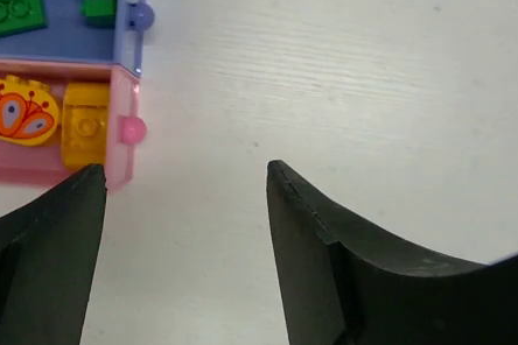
1. What's the along-axis gap between the gripper tips and the yellow lego seen at <11, 108> (centimetres)? No need to be exact.
12
2. For the yellow lego seen at <11, 108>, what's the left/right correction for the gripper (centimetres)? No need to be exact. Count right as positive.
-12
